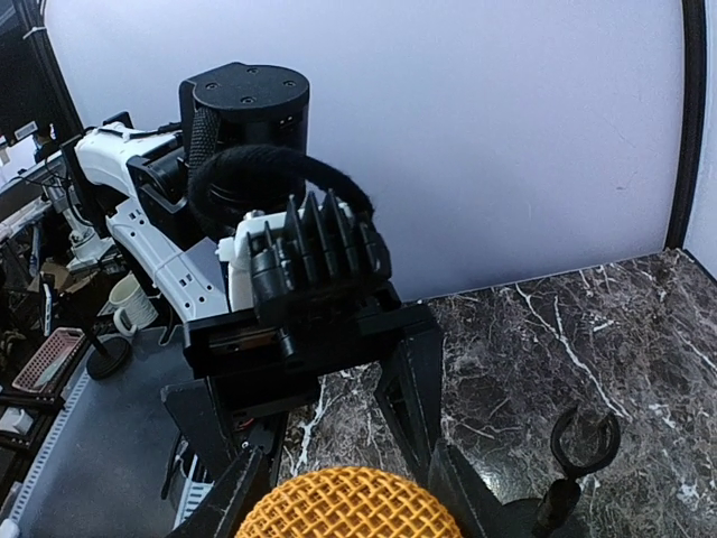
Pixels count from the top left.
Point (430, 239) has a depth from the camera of 61.2 cm.
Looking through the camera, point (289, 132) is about 16.6 cm away.
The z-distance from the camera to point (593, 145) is 49.6 cm.
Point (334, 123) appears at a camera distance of 51.6 cm.
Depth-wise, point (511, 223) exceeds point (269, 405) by 40.1 cm.
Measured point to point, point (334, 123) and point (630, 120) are 47.1 cm apart.
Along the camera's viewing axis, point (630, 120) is 46.3 cm out.
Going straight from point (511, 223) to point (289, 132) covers 51.2 cm.
